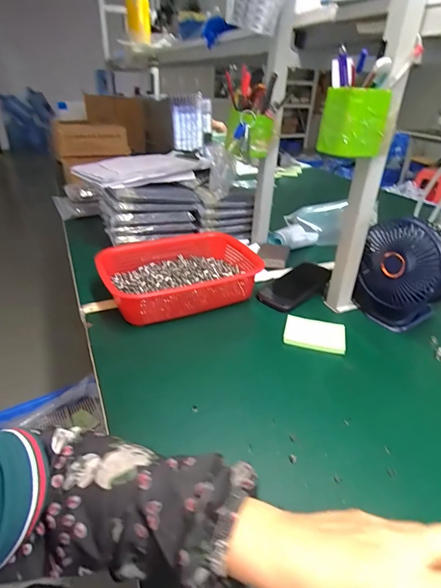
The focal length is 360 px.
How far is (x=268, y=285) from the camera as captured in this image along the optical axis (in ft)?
2.496

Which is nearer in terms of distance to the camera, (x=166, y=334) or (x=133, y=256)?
(x=166, y=334)

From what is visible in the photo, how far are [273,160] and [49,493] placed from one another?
2.456 ft

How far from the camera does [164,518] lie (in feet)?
0.759

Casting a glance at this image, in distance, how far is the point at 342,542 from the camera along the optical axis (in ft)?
0.707

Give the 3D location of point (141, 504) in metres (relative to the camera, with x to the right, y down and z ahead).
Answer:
(-0.052, 0.139, 0.235)

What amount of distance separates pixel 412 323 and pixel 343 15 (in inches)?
21.50

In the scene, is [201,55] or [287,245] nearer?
[287,245]

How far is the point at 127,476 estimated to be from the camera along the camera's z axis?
248 mm

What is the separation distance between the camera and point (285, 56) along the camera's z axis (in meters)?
0.716

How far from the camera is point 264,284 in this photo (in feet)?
2.491

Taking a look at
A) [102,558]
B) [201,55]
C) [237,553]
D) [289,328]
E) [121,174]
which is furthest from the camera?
[201,55]

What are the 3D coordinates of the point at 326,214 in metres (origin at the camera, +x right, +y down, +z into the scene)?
(0.301, -0.228, 1.016)

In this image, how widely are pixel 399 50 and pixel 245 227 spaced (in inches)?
19.52

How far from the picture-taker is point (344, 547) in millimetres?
213

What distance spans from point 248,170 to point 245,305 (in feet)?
4.051

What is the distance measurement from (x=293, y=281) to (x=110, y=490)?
576 millimetres

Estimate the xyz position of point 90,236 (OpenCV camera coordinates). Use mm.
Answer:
(-424, -188, 1163)

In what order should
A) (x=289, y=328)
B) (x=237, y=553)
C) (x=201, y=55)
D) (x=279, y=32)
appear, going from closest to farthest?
(x=237, y=553), (x=289, y=328), (x=279, y=32), (x=201, y=55)

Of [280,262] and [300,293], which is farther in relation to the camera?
[280,262]

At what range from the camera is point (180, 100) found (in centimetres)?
181.9

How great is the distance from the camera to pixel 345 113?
471 millimetres

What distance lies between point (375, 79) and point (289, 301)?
379 millimetres
